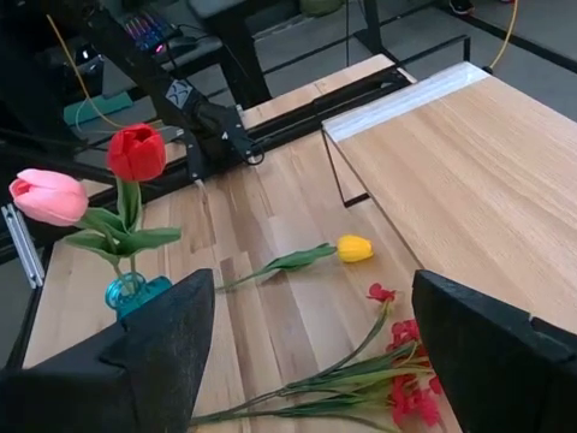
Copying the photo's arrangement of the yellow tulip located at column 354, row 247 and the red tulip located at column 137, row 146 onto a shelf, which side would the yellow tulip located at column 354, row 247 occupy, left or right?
right
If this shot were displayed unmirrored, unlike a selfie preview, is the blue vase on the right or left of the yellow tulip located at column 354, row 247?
left
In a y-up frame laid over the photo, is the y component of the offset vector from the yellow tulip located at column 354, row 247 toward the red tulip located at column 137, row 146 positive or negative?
positive
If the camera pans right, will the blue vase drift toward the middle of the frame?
no
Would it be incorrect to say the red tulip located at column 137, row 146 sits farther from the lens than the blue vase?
yes
